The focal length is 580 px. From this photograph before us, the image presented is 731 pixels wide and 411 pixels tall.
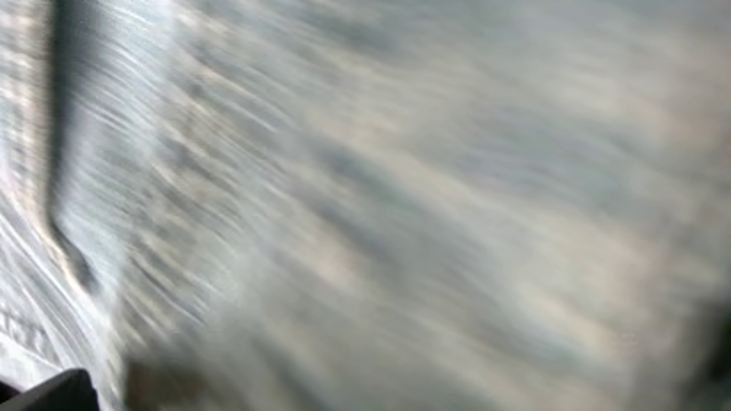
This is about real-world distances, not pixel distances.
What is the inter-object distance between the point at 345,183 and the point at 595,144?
47 mm

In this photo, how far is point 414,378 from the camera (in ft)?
0.373

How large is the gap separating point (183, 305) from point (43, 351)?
0.062m

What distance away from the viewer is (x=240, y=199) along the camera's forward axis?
12.6cm

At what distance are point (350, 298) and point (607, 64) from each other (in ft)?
0.213

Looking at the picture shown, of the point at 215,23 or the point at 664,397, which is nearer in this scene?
the point at 664,397

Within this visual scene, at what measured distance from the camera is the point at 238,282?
0.130m

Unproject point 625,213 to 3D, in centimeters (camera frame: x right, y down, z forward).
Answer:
(4.1, 0.1, 9.0)

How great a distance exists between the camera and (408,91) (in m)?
0.104

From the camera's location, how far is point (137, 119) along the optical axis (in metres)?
0.132

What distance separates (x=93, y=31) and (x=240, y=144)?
48 millimetres

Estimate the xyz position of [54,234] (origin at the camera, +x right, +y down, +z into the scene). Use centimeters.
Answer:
(-8.2, 0.8, 15.3)

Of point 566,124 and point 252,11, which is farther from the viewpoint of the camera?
point 252,11

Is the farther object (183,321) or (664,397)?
(183,321)

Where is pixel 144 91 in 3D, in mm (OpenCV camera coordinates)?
(-50, -26, 130)

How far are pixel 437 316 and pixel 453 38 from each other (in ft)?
0.167

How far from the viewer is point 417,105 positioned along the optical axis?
0.104 meters

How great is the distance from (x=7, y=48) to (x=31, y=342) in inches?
3.27

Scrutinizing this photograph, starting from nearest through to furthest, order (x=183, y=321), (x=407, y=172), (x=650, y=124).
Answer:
(x=650, y=124), (x=407, y=172), (x=183, y=321)

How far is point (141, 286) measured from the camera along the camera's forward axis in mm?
141

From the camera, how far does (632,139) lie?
3.46 inches

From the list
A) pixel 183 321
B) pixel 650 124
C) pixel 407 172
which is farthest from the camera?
pixel 183 321

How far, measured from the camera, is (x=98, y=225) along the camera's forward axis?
14.4 centimetres
